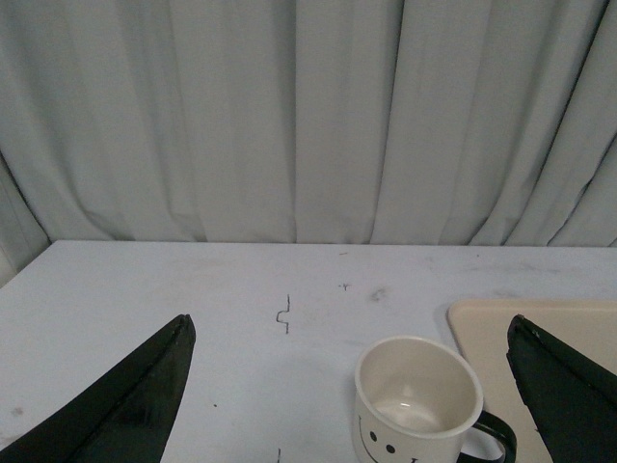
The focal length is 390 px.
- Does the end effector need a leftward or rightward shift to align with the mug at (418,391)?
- right
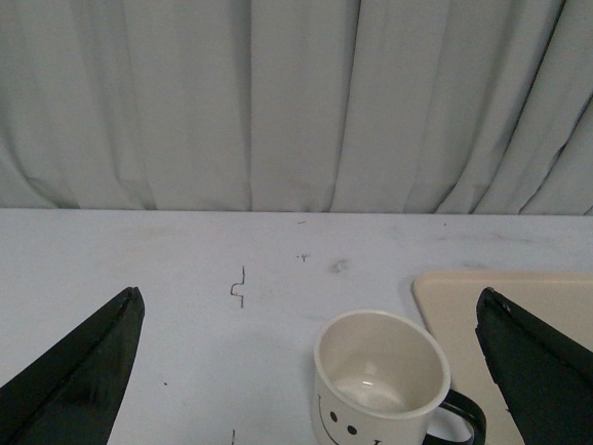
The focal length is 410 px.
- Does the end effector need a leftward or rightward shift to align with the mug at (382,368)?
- right
